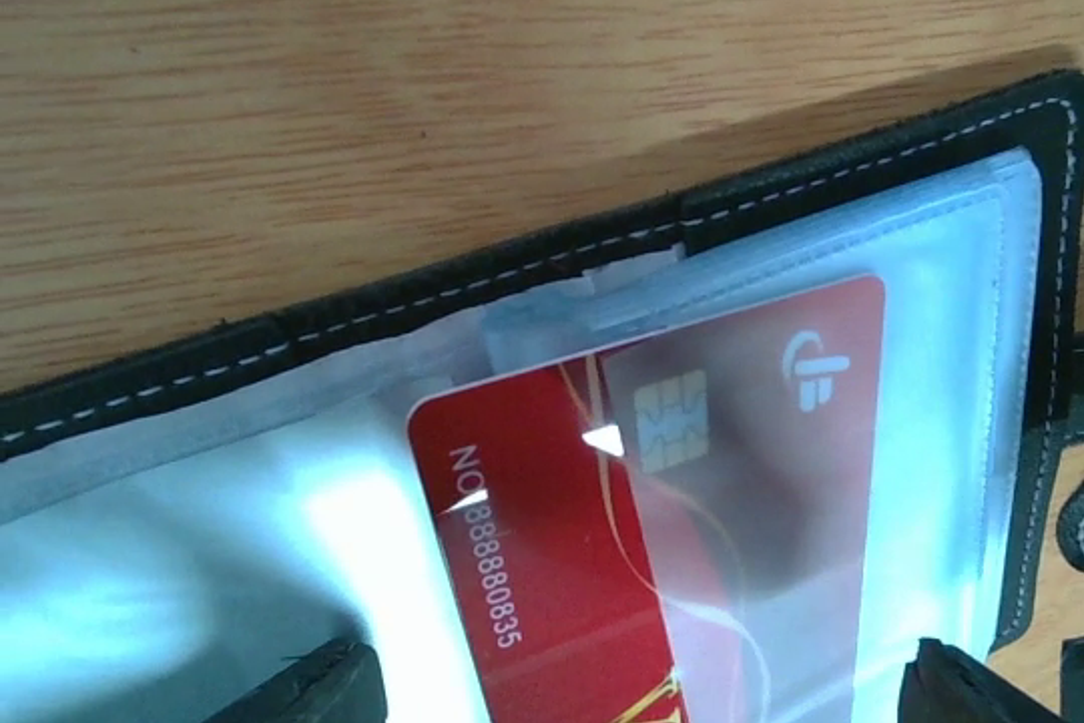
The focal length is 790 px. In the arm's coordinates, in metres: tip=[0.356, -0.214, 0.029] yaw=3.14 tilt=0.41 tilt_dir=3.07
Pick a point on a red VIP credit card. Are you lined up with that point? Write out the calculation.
Red VIP credit card: at (649, 503)
Where the gripper would land: (617, 642)
Offset right in the picture ≈ 0.005 m
Offset up in the picture ≈ 0.021 m
Picture right, in the arm's axes = (cos(yaw), sin(yaw)) = (cos(3.14), sin(3.14)) = (-1.000, 0.002)
Picture up, in the arm's axes = (-sin(yaw), cos(yaw)) = (-0.002, -1.000)
Move = offset right × picture right + offset up × picture up = 0.005 × (-1.000, 0.002) + 0.021 × (-0.002, -1.000) = (-0.005, -0.021) m
Goal = tip + move = (0.356, -0.214) + (-0.005, -0.021) = (0.351, -0.235) m
Length of the move = √((-0.005)² + (-0.021)²) = 0.022 m
Lined up (within 0.02 m)? 0.022 ≥ 0.02, so no
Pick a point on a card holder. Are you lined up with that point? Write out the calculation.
Card holder: at (229, 468)
Where the gripper would land: (617, 642)
Offset right in the picture ≈ -0.039 m
Offset up in the picture ≈ 0.032 m
Picture right, in the arm's axes = (cos(yaw), sin(yaw)) = (cos(3.14), sin(3.14)) = (-1.000, 0.002)
Picture up, in the arm's axes = (-sin(yaw), cos(yaw)) = (-0.002, -1.000)
Move = offset right × picture right + offset up × picture up = -0.039 × (-1.000, 0.002) + 0.032 × (-0.002, -1.000) = (0.039, -0.032) m
Goal = tip + move = (0.356, -0.214) + (0.039, -0.032) = (0.395, -0.246) m
Length of the move = √(0.039² + (-0.032)²) = 0.050 m
Lined up (within 0.02 m)? 0.050 ≥ 0.02, so no
